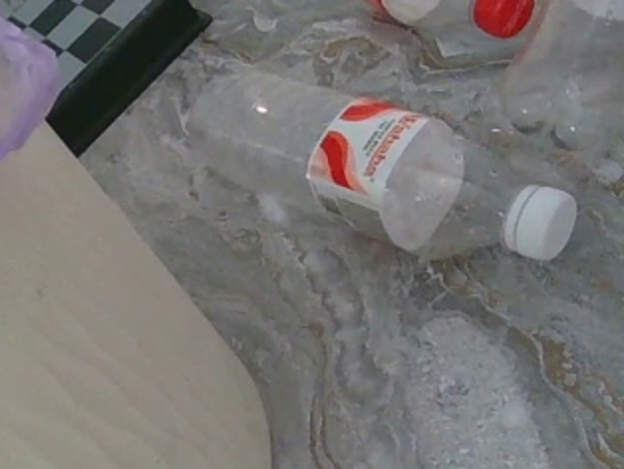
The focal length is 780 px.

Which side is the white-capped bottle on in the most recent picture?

Right

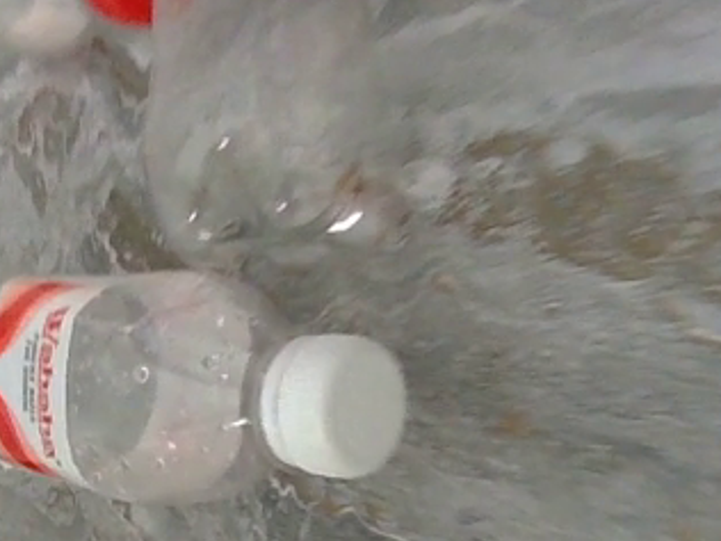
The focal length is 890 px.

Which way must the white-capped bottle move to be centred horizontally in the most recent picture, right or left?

Right

